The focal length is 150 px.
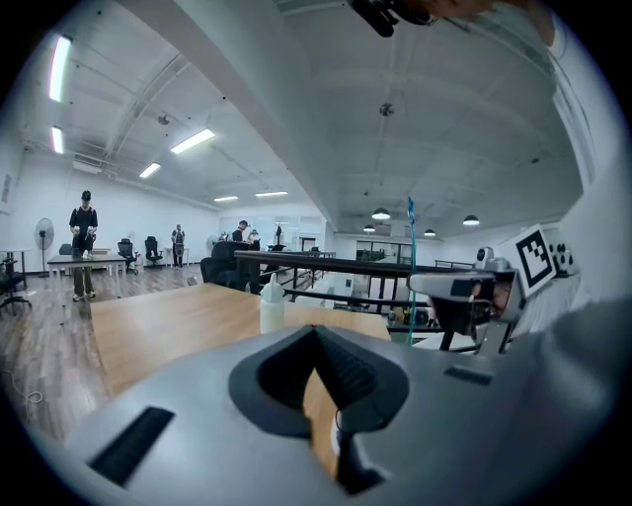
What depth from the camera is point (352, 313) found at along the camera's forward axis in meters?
0.721

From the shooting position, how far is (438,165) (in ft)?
10.097

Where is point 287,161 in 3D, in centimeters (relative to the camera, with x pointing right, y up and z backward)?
(-35.6, 117.6, -172.3)

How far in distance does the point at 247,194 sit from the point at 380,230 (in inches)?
230.01

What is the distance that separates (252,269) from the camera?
3.368 feet

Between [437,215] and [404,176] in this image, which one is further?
[437,215]

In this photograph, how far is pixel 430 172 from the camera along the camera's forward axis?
11.456 ft

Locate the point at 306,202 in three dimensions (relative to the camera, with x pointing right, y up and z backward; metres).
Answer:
(-0.351, 1.998, -5.657)

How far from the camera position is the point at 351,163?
378.0cm

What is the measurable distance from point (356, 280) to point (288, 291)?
6.600 metres

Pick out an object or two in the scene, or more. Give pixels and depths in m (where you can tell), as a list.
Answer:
- stick [413, 265]
- white squeeze bottle [272, 303]: 0.464 m

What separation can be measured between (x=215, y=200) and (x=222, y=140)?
334.1 cm

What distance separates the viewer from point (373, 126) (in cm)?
234.9

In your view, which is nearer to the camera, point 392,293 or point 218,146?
point 218,146

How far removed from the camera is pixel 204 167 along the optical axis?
11.692 ft

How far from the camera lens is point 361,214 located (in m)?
6.264

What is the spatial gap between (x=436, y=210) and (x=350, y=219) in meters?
4.334

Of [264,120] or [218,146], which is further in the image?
[218,146]
